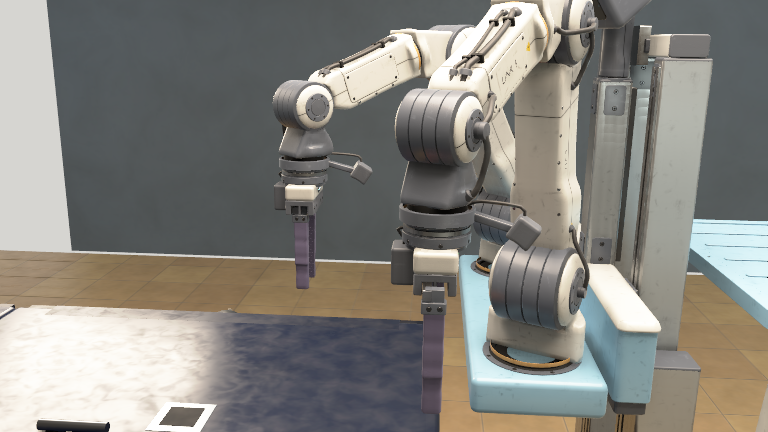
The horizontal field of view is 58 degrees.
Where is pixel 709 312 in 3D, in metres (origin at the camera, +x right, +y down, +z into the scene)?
(1.857, 0.551, 3.942)

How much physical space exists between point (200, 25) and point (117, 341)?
3616 mm

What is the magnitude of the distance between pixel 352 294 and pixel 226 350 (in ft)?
9.574

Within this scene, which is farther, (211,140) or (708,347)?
(211,140)

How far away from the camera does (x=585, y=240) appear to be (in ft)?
3.495

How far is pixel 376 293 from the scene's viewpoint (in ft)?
13.705

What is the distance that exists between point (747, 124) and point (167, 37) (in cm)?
378.2

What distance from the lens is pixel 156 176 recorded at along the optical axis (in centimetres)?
477.4

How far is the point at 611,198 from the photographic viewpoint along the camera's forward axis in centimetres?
104.2

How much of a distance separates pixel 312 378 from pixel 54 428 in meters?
0.388

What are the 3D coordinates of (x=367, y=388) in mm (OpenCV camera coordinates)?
(-27, 279, 1116)

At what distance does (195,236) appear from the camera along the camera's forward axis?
15.935 ft

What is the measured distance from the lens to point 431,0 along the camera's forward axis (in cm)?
435.7

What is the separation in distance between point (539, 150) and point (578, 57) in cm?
11.7

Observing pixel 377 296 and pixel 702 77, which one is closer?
pixel 702 77

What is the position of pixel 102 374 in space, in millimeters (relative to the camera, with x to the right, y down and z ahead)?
(-469, 264, 1152)

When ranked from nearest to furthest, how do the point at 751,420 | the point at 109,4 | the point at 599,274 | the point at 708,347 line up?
the point at 599,274, the point at 751,420, the point at 708,347, the point at 109,4

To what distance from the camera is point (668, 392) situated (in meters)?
0.945

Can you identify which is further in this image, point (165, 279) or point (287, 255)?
point (287, 255)

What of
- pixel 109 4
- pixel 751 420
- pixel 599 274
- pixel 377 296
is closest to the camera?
pixel 599 274

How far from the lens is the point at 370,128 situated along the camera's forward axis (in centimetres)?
458.0

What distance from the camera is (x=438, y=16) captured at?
4.377 meters

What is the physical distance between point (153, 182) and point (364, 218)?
4.873 ft
